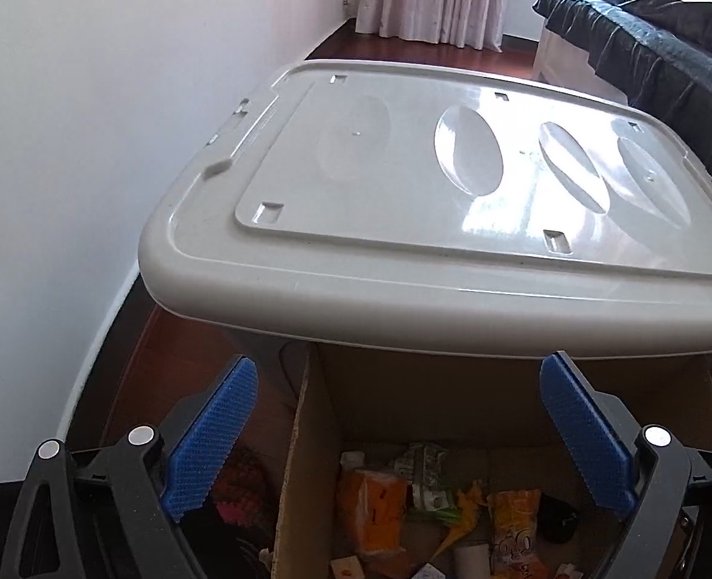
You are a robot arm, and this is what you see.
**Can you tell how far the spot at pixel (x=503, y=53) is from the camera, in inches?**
It's 64.4 in away.

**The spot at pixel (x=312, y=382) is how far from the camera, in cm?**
Depth: 26.7 cm.

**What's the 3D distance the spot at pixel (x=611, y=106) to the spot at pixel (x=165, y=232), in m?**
roughly 0.619 m

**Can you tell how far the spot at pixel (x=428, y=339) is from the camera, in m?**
Close to 0.216 m.

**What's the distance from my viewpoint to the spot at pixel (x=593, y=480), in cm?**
Close to 6.7 cm.

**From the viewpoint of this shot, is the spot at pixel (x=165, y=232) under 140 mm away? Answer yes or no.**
no

